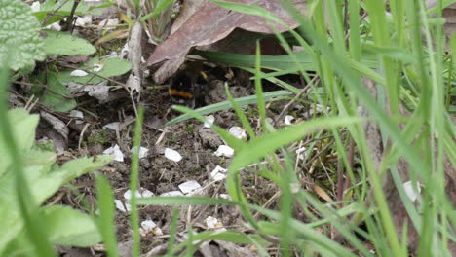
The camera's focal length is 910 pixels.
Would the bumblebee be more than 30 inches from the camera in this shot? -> no
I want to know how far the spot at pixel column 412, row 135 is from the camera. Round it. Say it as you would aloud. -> thirteen inches
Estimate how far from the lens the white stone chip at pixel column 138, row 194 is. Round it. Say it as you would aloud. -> sixteen inches
